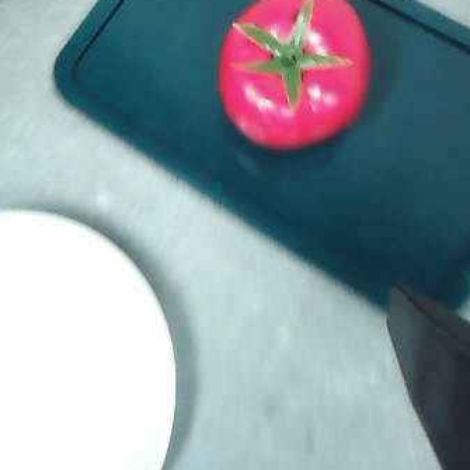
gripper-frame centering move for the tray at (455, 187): Right by 16.0 centimeters, down by 6.6 centimeters.
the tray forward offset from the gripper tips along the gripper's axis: 20.7 centimeters.
